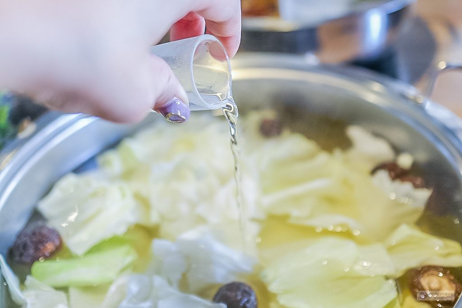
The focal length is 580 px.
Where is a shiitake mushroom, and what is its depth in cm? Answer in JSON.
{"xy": [35, 244], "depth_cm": 39.1}
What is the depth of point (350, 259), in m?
0.388
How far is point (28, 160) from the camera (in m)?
0.417
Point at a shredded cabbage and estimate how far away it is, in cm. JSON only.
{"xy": [90, 210], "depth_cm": 42.0}
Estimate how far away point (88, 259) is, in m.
0.396
